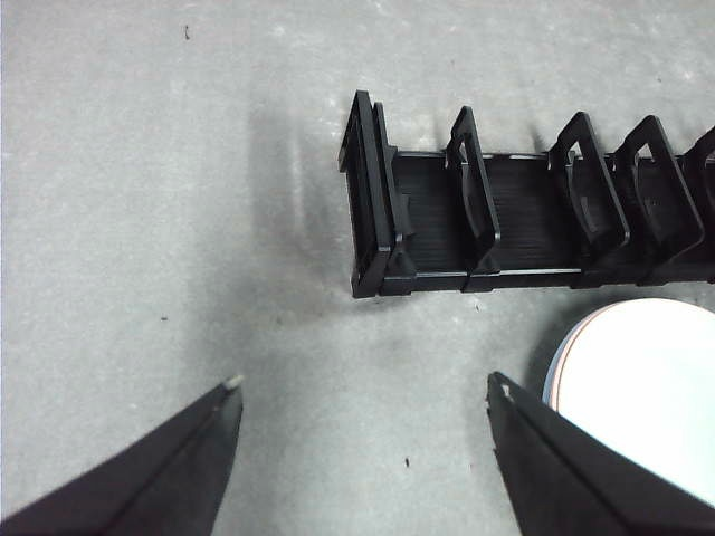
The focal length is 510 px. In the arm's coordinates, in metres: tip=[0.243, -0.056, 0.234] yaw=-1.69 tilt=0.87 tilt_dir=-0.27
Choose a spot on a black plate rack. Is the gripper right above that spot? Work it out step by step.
Black plate rack: pixel (463, 218)
Spot straight below the gripper: (304, 484)
Offset right in the image ≈ 0.108 m
Offset up in the image ≈ 0.188 m
Image right, in the arm's axes = (cos(yaw), sin(yaw)) = (cos(-1.69), sin(-1.69)) = (-0.119, -0.993)
Image up, in the arm's axes = (-sin(yaw), cos(yaw)) = (0.993, -0.119)
Move = offset right × image right + offset up × image up = 0.108 × (-0.119, -0.993) + 0.188 × (0.993, -0.119) = (0.174, -0.130) m
Goal = tip + move = (0.243, -0.056) + (0.174, -0.130) = (0.417, -0.186) m
Length of the move = √(0.174² + (-0.130)²) = 0.217 m
Lined up (within 0.02 m)? 0.217 ≥ 0.02, so no
